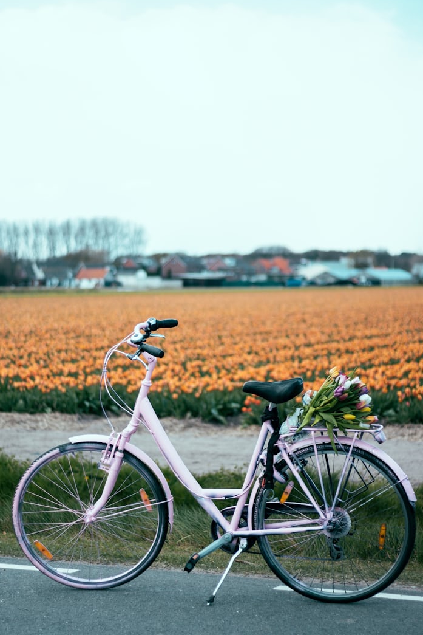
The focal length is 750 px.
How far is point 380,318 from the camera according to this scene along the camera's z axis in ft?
102

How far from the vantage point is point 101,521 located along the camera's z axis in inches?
169

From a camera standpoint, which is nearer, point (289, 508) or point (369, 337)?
point (289, 508)

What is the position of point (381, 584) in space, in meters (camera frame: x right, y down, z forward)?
(0.88, 1.38, 3.89)

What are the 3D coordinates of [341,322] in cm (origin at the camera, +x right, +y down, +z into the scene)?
(488, 21, 2829)

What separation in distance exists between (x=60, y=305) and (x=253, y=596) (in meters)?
44.9

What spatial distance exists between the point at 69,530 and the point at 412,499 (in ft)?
6.26

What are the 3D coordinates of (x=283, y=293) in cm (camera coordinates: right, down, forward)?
(723, -238, 7606)

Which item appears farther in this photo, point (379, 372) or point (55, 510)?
point (379, 372)

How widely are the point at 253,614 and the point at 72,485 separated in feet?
5.20

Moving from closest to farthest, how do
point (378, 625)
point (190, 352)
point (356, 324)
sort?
1. point (378, 625)
2. point (190, 352)
3. point (356, 324)

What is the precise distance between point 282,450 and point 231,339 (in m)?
17.0

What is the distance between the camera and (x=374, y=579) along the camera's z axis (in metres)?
3.98

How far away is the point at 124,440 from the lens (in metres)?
4.12

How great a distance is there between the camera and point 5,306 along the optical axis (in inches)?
1785

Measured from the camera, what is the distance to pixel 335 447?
153 inches

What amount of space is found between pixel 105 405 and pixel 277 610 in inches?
264

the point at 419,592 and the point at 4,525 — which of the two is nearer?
the point at 419,592

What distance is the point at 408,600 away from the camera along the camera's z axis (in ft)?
12.9

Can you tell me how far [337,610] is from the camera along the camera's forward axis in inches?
151

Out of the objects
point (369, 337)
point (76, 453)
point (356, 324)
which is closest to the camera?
point (76, 453)

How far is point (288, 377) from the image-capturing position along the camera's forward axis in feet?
40.3

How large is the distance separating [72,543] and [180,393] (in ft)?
21.1
